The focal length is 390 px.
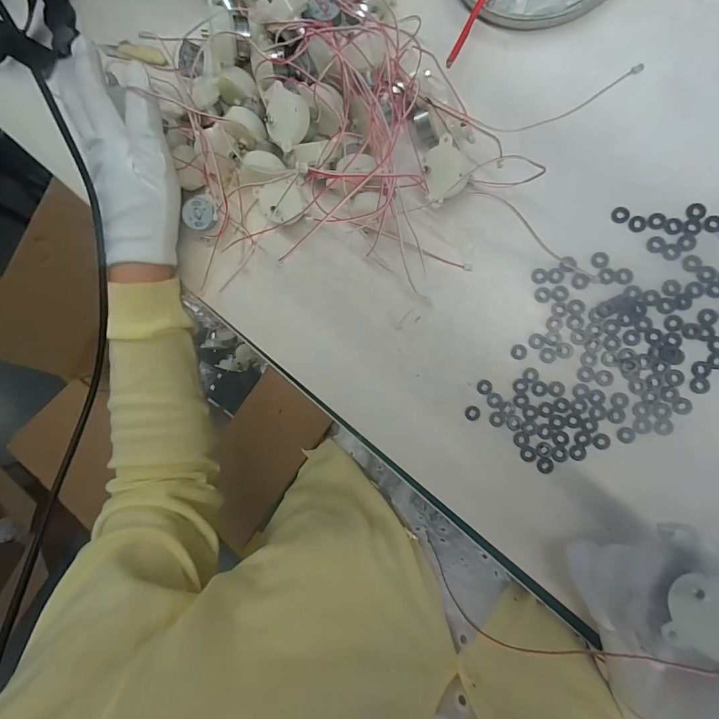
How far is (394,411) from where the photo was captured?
0.300 m

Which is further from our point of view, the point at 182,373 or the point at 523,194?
the point at 182,373

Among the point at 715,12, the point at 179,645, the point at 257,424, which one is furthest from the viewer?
the point at 257,424

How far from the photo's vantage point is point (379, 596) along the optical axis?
23.5cm

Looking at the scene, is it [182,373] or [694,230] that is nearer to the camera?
[694,230]

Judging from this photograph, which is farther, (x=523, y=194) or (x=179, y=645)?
(x=523, y=194)

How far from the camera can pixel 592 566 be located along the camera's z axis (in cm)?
23.7

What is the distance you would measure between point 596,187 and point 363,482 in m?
0.294

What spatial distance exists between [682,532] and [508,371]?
0.414 feet

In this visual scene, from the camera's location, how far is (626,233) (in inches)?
10.10

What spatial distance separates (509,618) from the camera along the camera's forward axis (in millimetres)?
264

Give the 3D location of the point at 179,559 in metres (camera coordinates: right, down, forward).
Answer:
(-0.121, 0.133, 0.276)

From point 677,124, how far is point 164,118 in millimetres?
370

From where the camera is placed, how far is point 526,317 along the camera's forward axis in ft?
0.905

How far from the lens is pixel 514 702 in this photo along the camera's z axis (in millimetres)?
221

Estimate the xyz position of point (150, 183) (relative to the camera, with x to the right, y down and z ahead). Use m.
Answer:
(-0.148, -0.126, 0.272)

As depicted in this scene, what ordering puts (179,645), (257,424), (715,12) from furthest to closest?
(257,424) → (715,12) → (179,645)

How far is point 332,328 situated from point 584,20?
27.7 cm

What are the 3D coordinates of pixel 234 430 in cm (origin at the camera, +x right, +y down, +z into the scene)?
(-18.8, 10.4, 60.0)

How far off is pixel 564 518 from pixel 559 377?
95mm

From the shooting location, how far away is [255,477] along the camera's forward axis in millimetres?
556

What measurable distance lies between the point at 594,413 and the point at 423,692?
19.2cm

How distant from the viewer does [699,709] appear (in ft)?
0.679
